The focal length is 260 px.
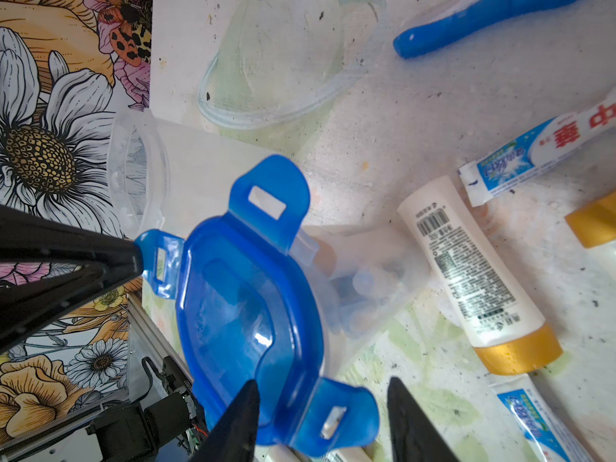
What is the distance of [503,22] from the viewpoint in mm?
157

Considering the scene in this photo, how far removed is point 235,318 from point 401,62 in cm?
20.4

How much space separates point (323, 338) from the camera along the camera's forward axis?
9.1 centimetres

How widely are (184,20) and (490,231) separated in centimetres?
46.0

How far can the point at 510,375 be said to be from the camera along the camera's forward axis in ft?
0.482

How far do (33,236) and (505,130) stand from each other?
0.252 metres

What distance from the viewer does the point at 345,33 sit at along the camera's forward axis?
22.7 cm

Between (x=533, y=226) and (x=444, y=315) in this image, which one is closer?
(x=533, y=226)

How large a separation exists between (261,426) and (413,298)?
14.8cm

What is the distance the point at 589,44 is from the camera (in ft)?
0.439

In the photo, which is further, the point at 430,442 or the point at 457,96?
the point at 457,96

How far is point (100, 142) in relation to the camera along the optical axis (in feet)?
1.656

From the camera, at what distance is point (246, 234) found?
0.105 meters

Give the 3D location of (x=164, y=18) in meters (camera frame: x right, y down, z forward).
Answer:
(-0.216, -0.301, 0.419)

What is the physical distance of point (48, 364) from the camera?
22.23 inches

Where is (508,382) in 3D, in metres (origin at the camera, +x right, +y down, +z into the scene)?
(0.131, 0.091, 0.157)

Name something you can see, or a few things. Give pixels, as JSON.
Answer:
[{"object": "clear plastic cup", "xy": [363, 276]}]

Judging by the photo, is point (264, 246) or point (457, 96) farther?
point (457, 96)
